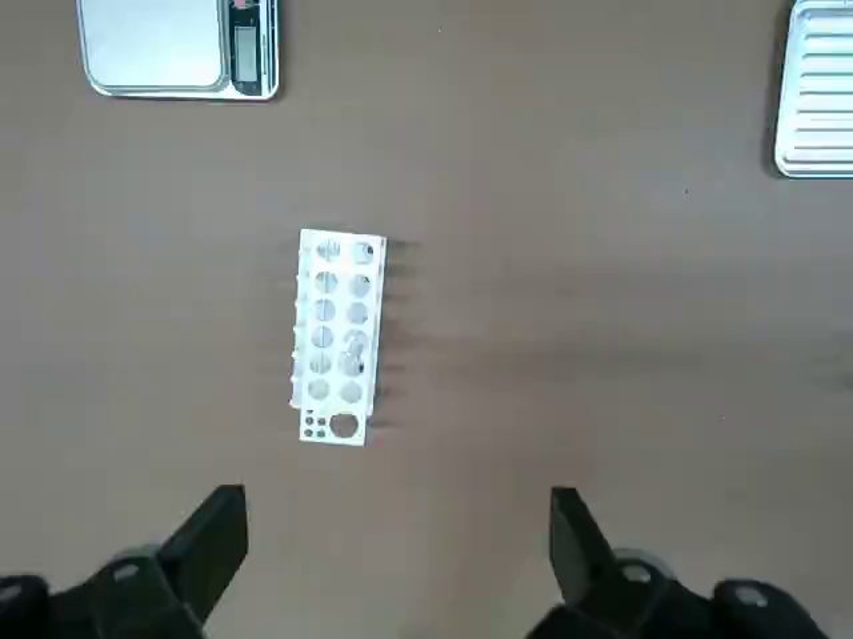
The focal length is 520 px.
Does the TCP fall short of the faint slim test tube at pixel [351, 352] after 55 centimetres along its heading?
no
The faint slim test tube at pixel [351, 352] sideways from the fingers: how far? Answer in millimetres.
78 millimetres to the left
